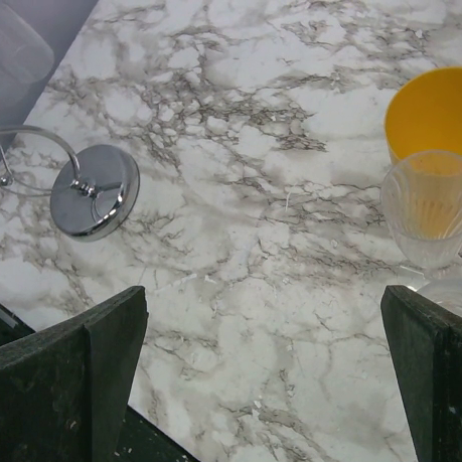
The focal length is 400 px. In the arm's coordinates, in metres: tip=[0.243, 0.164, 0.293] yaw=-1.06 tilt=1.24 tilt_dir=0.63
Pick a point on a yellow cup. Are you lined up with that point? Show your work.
Yellow cup: pixel (456, 110)
Where the gripper would land if lowered straight down: (364, 349)
Offset right in the image ~ 0.100 m
Offset up in the image ~ 0.155 m
Image right, in the arm's axes = (cos(yaw), sin(yaw)) = (cos(-1.06), sin(-1.06)) = (0.489, -0.872)
Image up, in the arm's axes = (-sin(yaw), cos(yaw)) = (0.872, 0.489)
Move = offset right * image right + offset up * image up = 0.100 * (0.489, -0.872) + 0.155 * (0.872, 0.489) = (0.184, -0.011) m
New position = tip + move = (0.243, 0.164) + (0.184, -0.011) = (0.427, 0.153) m
Distance to move = sqrt(0.184**2 + (-0.011)**2) = 0.184 m
Lined up (within 0.02 m)? 0.184 >= 0.02, so no
